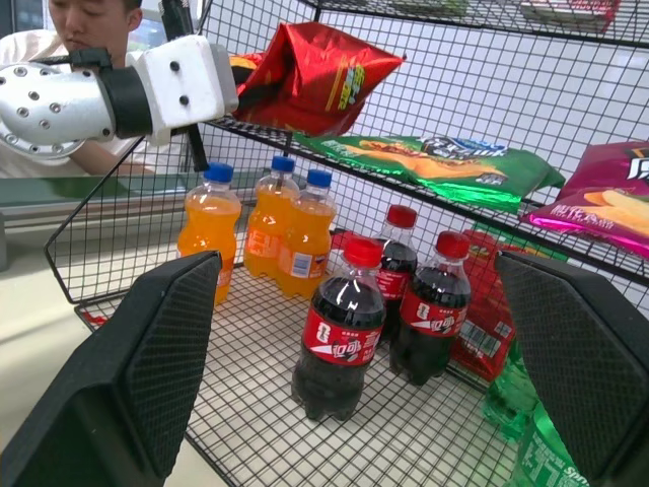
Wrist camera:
how far away is the spot at pixel <276, 414> from the camera in this shot
Give it in meters. Tell me briefly.

0.332 m.

what depth is the spot at pixel <157, 81> at
Give it in meters. Tell me briefly.

Around 0.231 m.

If you stretched a string from the spot at pixel <551, 277> straight to the spot at pixel <460, 451>, how long would it be? Give it in meters. Tell me briefly.

approx 0.327 m

